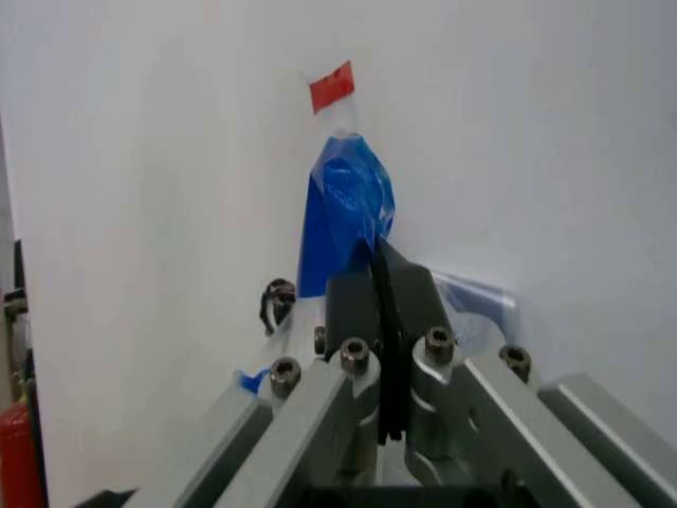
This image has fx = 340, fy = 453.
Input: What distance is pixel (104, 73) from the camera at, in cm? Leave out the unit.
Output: 55.8
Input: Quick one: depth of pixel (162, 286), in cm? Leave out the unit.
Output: 50.6
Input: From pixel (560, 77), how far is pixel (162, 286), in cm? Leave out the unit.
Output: 51.1
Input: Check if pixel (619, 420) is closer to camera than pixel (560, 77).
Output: Yes
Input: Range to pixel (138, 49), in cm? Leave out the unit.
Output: 51.2
